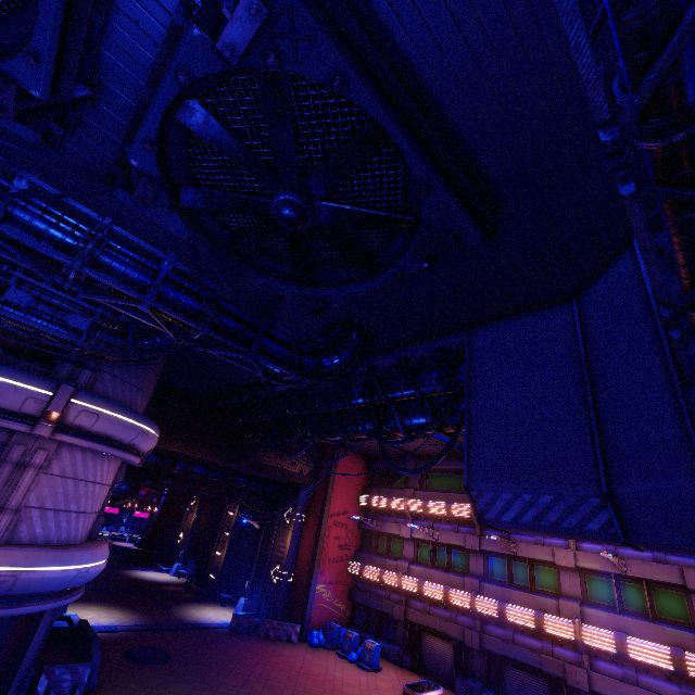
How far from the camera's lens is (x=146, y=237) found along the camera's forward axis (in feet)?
30.6

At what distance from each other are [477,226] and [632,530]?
20.4 feet

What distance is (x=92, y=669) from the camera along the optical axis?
42.4 ft

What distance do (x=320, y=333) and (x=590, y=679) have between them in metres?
19.5

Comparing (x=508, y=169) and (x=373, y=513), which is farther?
(x=373, y=513)

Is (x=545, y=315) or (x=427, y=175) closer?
(x=427, y=175)

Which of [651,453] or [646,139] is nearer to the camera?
[646,139]

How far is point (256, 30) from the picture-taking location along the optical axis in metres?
3.94

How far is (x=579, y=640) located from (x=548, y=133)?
2104 centimetres

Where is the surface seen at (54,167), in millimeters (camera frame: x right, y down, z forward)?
(-6527, -4008, 7750)

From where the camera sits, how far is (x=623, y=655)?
14.8 m

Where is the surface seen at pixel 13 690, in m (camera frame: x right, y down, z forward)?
(-10.87, 11.15, 11.31)

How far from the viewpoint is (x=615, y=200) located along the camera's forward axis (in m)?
6.26

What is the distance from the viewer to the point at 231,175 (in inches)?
251

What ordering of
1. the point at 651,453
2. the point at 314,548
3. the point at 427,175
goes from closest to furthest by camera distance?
the point at 427,175 < the point at 651,453 < the point at 314,548

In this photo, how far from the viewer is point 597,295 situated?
25.5 feet

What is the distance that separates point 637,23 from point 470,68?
3.60 metres

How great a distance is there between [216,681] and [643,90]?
22106 millimetres

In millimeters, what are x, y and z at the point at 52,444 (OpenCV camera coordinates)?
(-9605, 3166, 11320)

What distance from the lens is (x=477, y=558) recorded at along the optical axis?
2111 centimetres

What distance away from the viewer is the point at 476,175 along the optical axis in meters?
5.87

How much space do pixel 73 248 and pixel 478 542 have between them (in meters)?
23.8

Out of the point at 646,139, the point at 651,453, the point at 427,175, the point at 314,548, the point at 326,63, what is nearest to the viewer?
the point at 646,139
